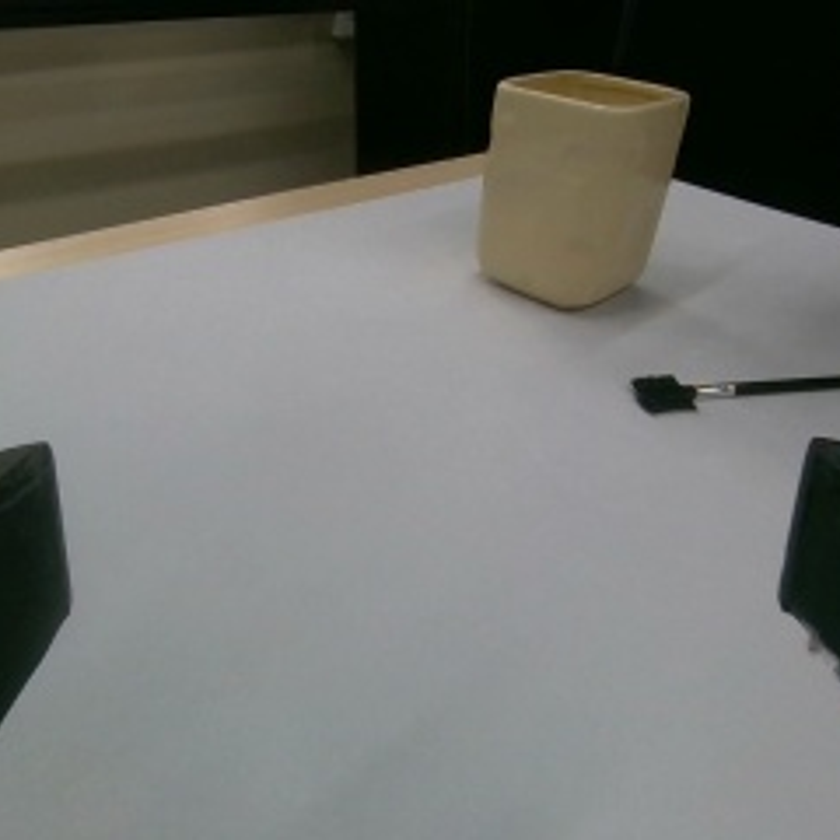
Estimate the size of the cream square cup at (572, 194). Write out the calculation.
True size ≈ 13.5 cm
Edges: (551, 302), (596, 76)
Apparent size = sqrt((596 - 551)^2 + (302 - 76)^2) = 230 px
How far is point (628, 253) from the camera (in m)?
0.42
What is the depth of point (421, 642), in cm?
23.3
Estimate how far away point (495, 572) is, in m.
0.26
